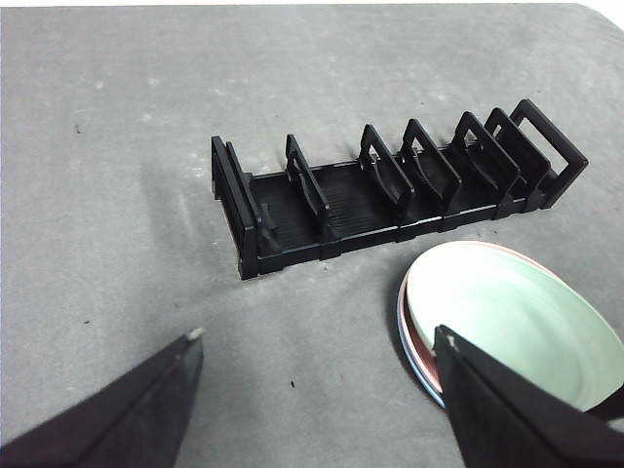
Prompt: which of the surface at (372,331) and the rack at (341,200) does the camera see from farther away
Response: The rack at (341,200).

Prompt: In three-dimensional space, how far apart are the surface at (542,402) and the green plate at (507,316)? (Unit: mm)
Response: 399 mm.

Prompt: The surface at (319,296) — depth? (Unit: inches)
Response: 17 in.

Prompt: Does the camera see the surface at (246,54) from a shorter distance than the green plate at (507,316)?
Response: Nope.

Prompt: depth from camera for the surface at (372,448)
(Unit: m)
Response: 0.35 m.

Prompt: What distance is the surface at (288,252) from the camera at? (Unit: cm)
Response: 43 cm.

